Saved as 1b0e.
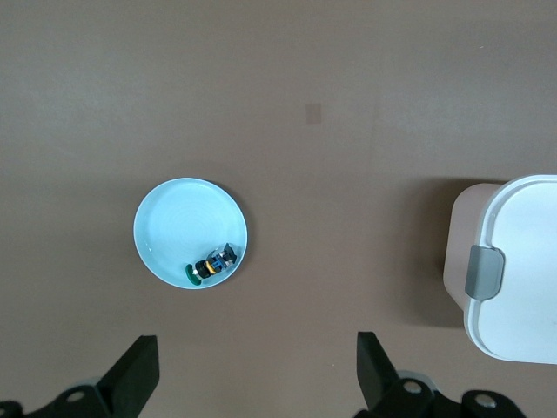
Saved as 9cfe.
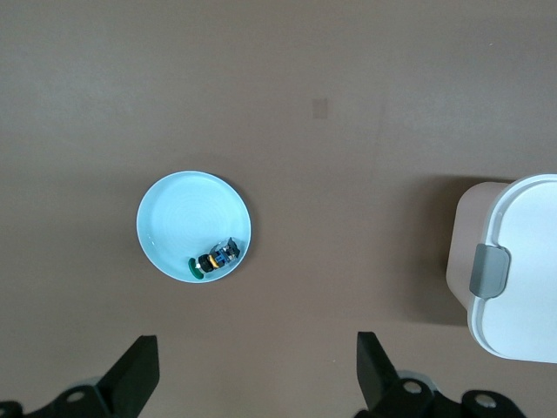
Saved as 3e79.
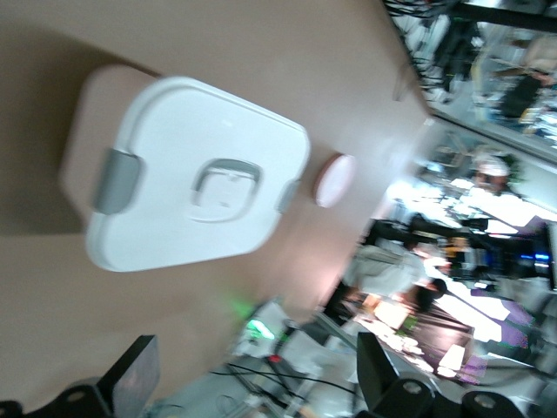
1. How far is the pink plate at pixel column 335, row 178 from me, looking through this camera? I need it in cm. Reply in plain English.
The pink plate at pixel column 335, row 178 lies at roughly 105.2 cm from the camera.
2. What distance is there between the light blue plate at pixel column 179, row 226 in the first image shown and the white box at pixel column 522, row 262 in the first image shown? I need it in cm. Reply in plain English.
The real-world distance between the light blue plate at pixel column 179, row 226 in the first image shown and the white box at pixel column 522, row 262 in the first image shown is approximately 48.0 cm.
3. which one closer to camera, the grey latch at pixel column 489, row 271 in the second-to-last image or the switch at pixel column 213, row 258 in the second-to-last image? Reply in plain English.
Comparing how far the grey latch at pixel column 489, row 271 in the second-to-last image and the switch at pixel column 213, row 258 in the second-to-last image are from the camera, the nearer is the grey latch.
